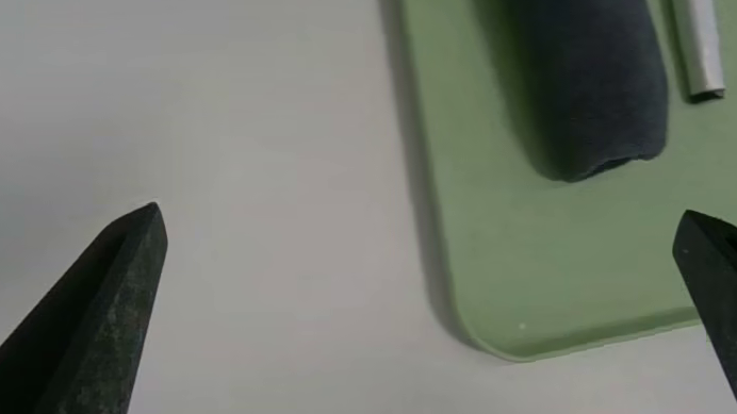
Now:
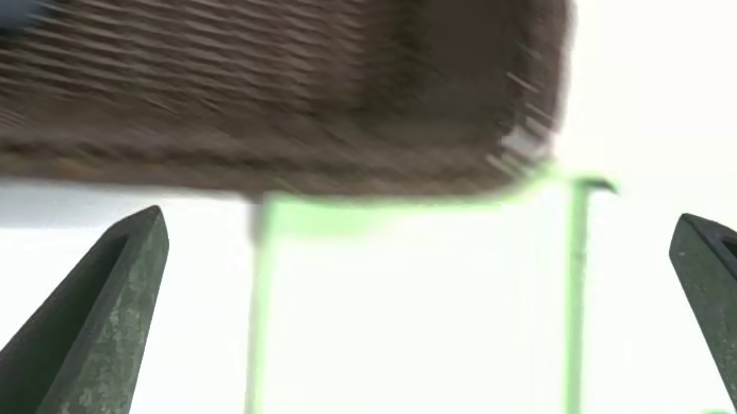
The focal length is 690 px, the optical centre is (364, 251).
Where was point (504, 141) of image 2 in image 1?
out of view
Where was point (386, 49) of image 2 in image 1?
out of view
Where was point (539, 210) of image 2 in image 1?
out of view
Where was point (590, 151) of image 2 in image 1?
out of view
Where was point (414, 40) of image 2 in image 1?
out of view
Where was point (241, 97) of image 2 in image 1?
out of view
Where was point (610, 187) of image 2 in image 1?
out of view
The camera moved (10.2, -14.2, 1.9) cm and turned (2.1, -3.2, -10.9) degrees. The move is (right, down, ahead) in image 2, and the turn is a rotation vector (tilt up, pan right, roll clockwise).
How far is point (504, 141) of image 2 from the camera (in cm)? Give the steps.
Match in image 1: out of view, so can't triangulate
Depth ≈ 22.3 cm
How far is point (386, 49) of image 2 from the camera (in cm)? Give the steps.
Match in image 1: out of view, so can't triangulate
Depth ≈ 30.9 cm
